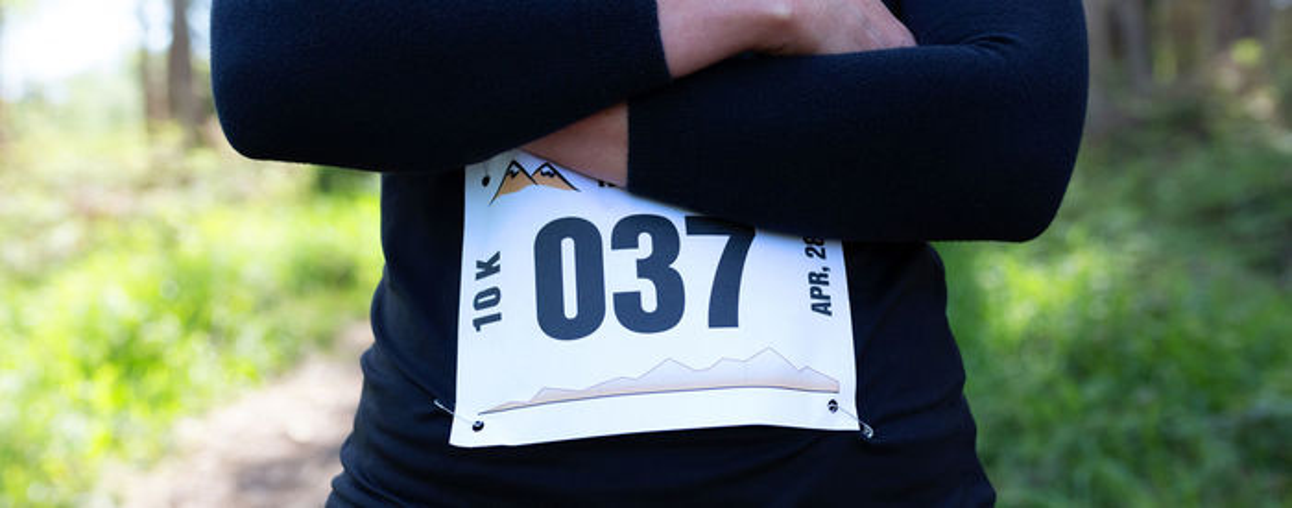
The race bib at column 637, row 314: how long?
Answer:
~20.5 centimetres
